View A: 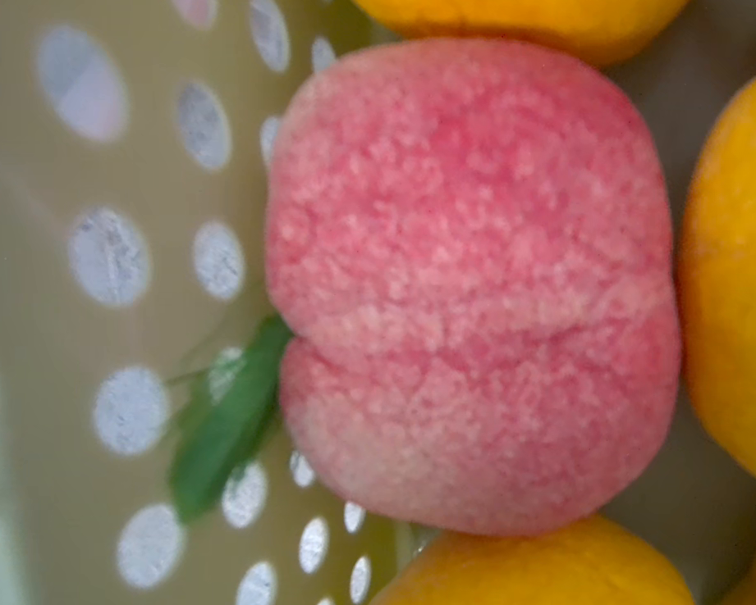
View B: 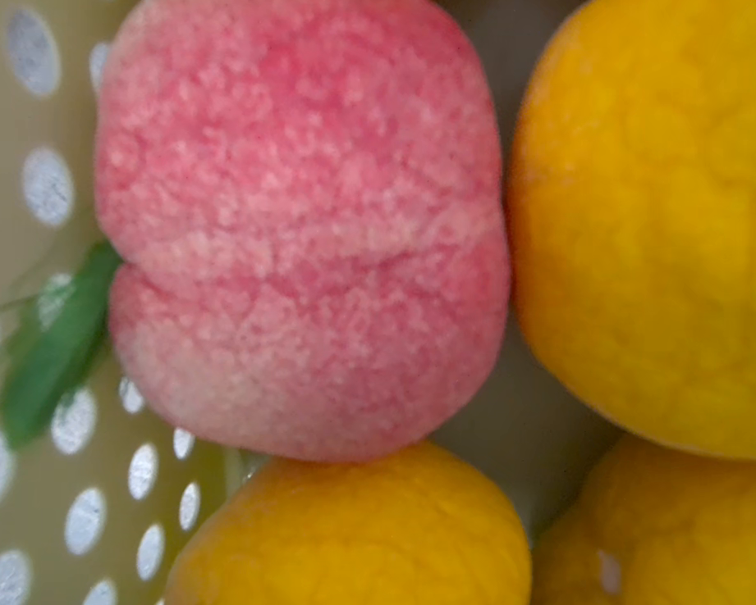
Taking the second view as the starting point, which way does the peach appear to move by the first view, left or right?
Right
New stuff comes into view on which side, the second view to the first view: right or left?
Left
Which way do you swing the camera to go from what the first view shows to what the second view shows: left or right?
Right
